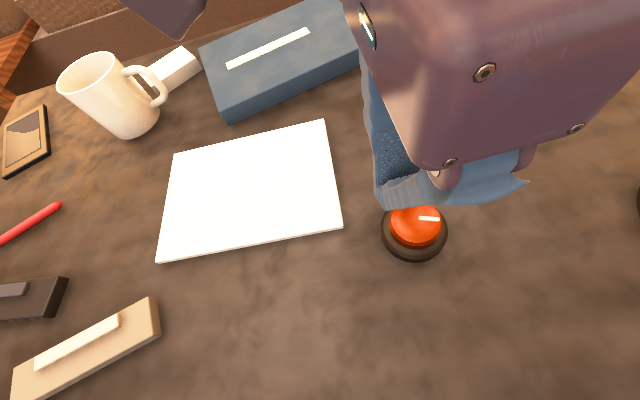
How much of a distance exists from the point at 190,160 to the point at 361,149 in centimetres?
23.3

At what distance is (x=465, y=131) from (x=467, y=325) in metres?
0.228

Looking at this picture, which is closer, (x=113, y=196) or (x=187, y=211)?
(x=187, y=211)

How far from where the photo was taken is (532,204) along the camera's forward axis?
271 millimetres

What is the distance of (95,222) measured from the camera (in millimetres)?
369

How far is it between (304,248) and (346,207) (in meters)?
0.065

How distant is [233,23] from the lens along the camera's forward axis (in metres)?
1.374

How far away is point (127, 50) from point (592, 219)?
1836mm

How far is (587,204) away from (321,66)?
1.123 ft

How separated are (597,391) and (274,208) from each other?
0.308 meters

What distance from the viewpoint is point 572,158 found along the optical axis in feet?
0.936

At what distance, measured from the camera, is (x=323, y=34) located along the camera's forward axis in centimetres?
42.0

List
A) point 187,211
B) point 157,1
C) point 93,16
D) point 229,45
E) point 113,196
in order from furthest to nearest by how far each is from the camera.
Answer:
1. point 93,16
2. point 229,45
3. point 113,196
4. point 187,211
5. point 157,1

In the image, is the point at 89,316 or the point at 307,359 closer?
the point at 307,359

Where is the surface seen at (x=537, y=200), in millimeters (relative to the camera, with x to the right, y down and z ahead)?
(215, 1, 272)

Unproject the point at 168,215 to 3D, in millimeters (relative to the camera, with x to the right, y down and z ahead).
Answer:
(-188, 19, 341)

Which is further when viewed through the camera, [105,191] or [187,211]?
[105,191]

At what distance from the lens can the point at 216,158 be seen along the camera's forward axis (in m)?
0.371

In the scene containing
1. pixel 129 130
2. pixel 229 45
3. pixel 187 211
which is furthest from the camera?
pixel 229 45

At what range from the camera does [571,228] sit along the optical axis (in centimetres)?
25.4

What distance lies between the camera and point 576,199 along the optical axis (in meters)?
0.265

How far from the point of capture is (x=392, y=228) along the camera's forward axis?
0.256m

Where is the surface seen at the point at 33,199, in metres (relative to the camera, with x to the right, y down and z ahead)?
(-0.432, -0.001, 0.414)
